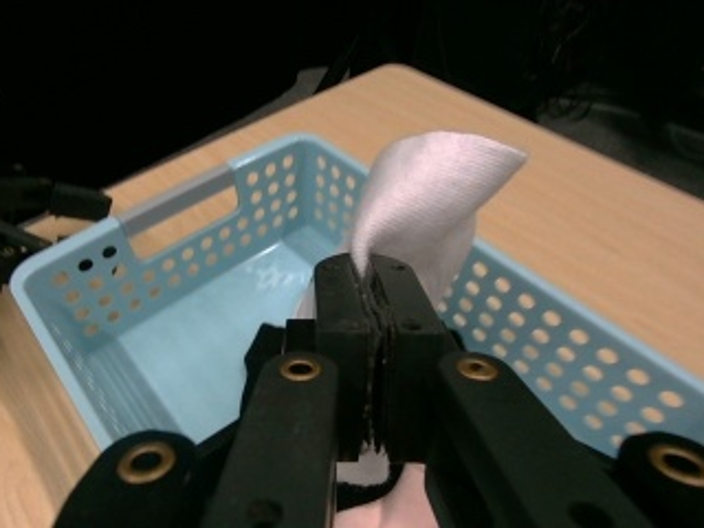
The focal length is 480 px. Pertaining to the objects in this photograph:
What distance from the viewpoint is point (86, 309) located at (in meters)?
0.277

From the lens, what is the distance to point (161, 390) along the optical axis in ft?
0.932

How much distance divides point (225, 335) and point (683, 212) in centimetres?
39.1

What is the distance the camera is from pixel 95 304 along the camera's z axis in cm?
28.0

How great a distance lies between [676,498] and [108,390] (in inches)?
11.68

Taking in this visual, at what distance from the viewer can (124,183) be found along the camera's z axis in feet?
1.386

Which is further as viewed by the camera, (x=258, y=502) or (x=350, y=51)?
(x=350, y=51)

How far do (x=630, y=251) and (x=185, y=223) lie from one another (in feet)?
1.169

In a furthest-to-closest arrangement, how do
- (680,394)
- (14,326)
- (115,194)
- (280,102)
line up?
(280,102) → (115,194) → (14,326) → (680,394)

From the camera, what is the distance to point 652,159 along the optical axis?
1550 mm

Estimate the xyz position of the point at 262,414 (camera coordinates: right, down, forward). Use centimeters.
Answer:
(-1.1, 1.9, 6.0)

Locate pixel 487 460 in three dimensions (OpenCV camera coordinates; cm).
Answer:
(1.5, 2.3, 5.6)

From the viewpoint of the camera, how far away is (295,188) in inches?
13.96

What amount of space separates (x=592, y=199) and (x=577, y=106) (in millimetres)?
1492

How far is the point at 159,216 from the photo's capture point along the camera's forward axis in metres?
0.285

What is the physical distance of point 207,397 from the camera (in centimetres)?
28.4

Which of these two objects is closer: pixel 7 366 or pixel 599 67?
pixel 7 366

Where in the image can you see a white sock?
(423,199)
